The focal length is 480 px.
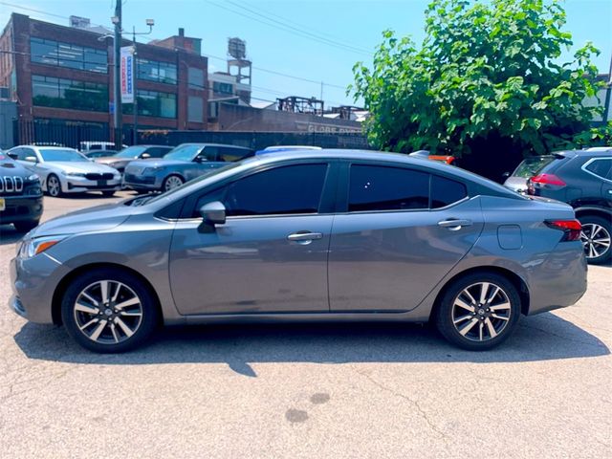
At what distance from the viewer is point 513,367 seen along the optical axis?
3711 mm

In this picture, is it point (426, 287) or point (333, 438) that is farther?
point (426, 287)

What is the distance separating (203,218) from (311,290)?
1.00 metres

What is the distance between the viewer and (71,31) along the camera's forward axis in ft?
139

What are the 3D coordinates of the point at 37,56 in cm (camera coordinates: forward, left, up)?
(4078, 2276, 1465)

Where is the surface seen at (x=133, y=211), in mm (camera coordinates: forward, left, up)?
(3803, 1366, 140)

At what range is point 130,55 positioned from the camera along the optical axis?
24.1 metres

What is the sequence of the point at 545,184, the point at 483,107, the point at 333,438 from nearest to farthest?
the point at 333,438 < the point at 545,184 < the point at 483,107

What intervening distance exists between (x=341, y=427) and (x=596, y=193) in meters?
6.12

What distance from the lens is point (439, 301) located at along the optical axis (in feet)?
13.0

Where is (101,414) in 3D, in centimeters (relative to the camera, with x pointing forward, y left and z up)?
(292, 124, -113)

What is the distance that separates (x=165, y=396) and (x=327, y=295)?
1.39 m

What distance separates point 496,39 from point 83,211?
984cm

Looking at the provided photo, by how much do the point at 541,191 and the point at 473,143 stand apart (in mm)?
5528

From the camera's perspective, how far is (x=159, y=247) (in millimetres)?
3605

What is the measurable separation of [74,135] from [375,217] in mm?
23972

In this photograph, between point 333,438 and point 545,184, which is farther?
point 545,184

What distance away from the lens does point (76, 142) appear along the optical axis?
958 inches

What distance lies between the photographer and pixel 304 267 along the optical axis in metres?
3.71

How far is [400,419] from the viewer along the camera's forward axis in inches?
116

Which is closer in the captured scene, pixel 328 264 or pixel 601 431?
pixel 601 431

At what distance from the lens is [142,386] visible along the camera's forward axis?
10.7 ft

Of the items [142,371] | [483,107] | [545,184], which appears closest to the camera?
[142,371]
